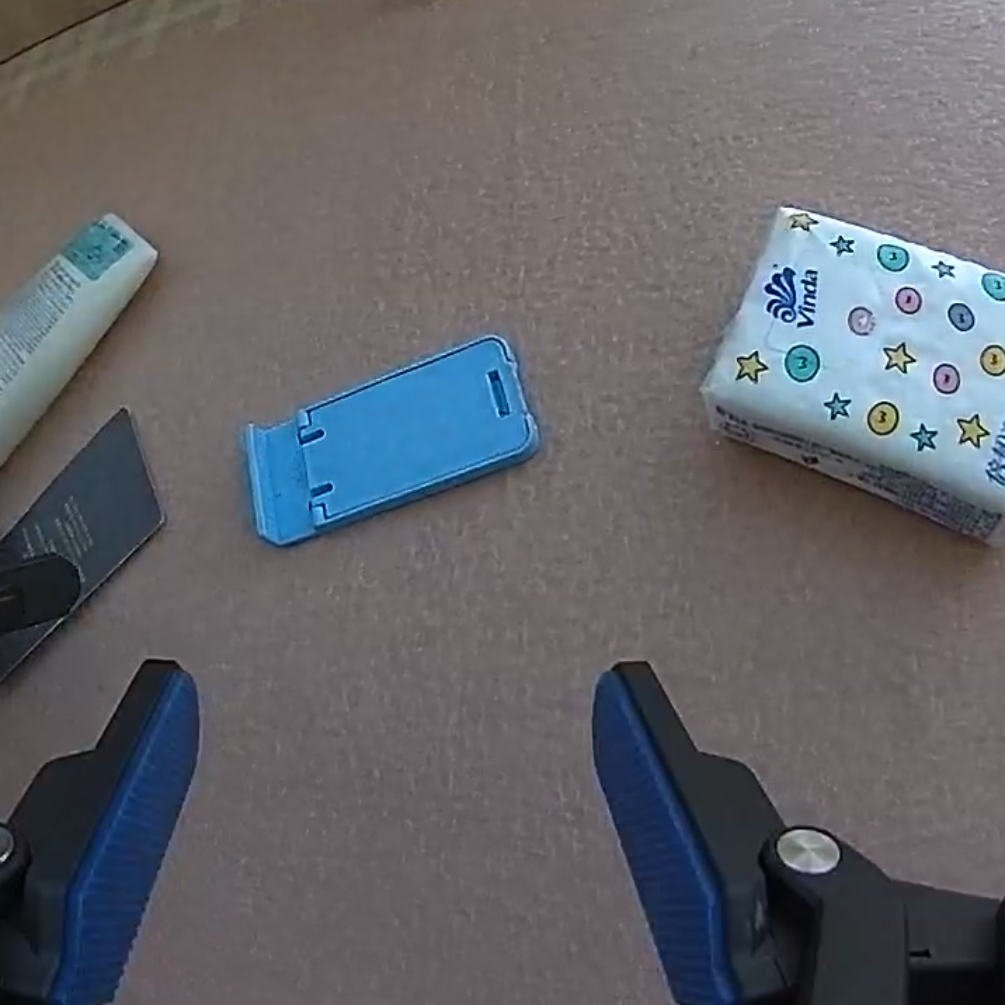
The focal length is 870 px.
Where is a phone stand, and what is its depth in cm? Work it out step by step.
Pixel: (397, 435)
Opposite edges: (246, 492), (522, 391)
Size in pixels = √((522 - 246)² + (492 - 391)²) = 294 px
True size ≈ 7.8 cm
Depth = focal length × true size / size in pixels = 870 × 7.8 / 294 = 23.1 cm
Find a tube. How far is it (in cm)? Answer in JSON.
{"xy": [25, 355], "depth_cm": 27.7}
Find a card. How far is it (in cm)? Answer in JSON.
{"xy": [91, 508], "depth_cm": 26.6}
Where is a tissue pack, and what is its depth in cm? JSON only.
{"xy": [894, 369], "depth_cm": 15.3}
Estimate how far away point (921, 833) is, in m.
0.141
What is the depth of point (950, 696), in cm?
14.9
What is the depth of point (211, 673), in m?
0.226
